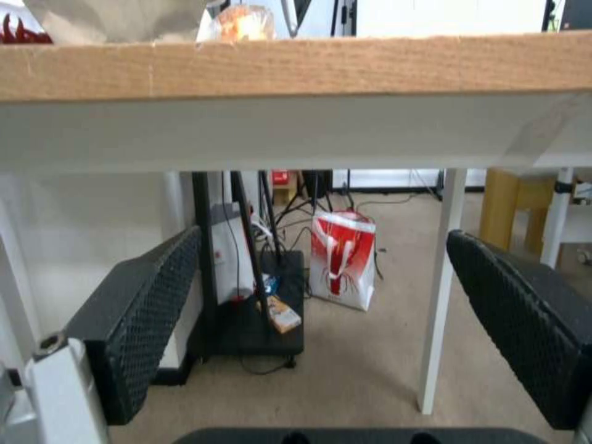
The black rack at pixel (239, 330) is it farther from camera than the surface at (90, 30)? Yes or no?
Yes

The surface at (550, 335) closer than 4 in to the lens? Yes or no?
Yes

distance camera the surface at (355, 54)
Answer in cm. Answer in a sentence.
In this image, the depth of the surface at (355, 54) is roughly 14.2 cm.

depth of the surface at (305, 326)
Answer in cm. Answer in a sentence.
From where the picture was taken, the surface at (305, 326) is about 127.6 cm away.

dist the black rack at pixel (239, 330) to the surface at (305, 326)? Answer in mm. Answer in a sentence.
In the real scene, the black rack at pixel (239, 330) and the surface at (305, 326) are separated by 296 mm, point to point.

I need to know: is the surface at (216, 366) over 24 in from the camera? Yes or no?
Yes

